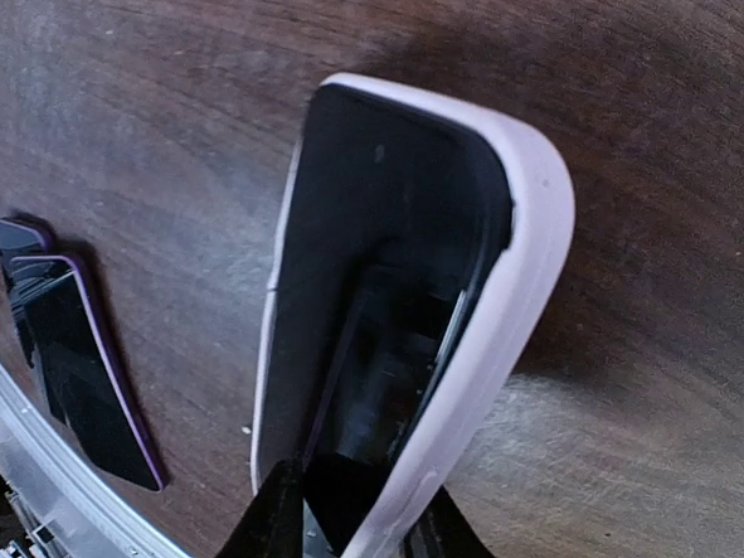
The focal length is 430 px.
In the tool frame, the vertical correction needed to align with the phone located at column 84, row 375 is 49 millimeters down.
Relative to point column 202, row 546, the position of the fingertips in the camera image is higher.
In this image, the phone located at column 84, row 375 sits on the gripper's left.
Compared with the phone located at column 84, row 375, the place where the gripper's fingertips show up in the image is lower.
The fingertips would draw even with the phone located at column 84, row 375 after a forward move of 85 millimeters.
